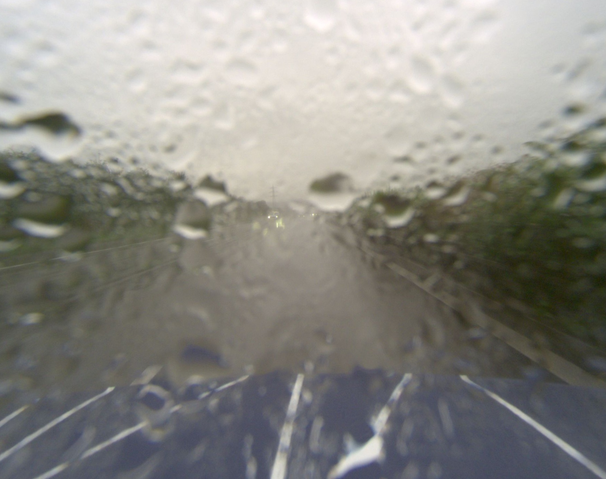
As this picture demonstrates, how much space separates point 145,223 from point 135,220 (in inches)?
57.1

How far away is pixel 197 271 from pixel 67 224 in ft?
64.2

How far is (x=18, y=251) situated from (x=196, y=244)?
8.71 meters

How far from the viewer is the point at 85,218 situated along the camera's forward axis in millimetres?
25825

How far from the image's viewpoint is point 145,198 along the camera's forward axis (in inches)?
1585

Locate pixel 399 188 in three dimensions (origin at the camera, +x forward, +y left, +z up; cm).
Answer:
(1168, -358, 193)

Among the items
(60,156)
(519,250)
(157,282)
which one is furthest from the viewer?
(60,156)

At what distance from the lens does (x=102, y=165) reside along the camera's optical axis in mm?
33134

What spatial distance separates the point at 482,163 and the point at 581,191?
154 cm

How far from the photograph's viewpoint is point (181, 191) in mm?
49334

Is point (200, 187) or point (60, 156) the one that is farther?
point (200, 187)

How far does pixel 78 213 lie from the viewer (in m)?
24.6

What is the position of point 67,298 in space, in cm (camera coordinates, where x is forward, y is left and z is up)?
(669, 491, -121)

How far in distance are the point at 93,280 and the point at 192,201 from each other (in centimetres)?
4716

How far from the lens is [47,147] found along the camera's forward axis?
25691 millimetres

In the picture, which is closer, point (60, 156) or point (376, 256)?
point (376, 256)

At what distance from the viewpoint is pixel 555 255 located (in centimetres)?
419

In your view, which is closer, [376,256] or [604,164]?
[604,164]

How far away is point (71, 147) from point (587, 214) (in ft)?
105

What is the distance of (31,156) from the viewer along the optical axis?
2384cm

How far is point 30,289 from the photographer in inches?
281

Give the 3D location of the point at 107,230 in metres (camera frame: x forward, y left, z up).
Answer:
(26.83, 16.55, 0.79)

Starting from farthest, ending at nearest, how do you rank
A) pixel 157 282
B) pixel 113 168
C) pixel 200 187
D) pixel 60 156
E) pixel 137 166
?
pixel 200 187 > pixel 137 166 > pixel 113 168 > pixel 60 156 > pixel 157 282
